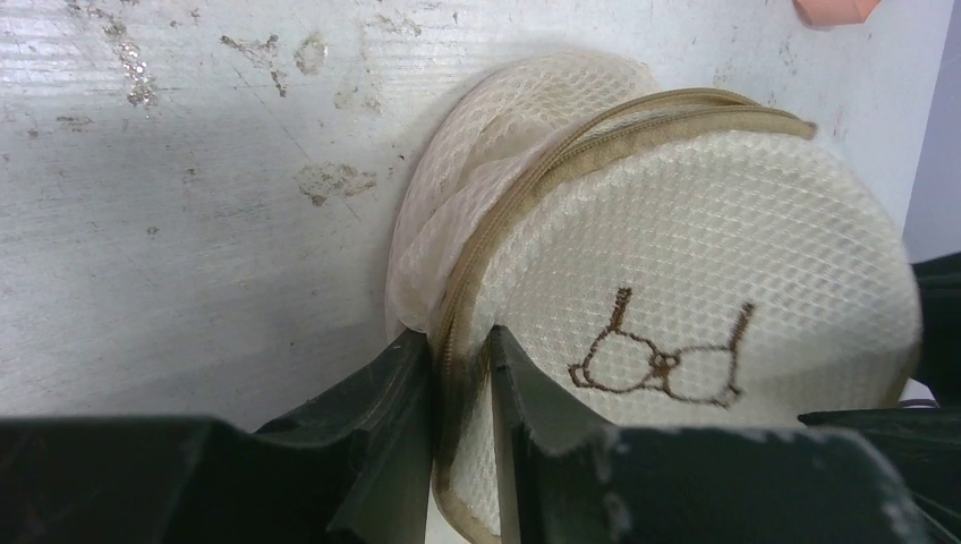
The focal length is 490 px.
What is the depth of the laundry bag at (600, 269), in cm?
13.8
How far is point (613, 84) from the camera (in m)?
0.17
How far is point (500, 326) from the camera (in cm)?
13.3
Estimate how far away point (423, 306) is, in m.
0.13
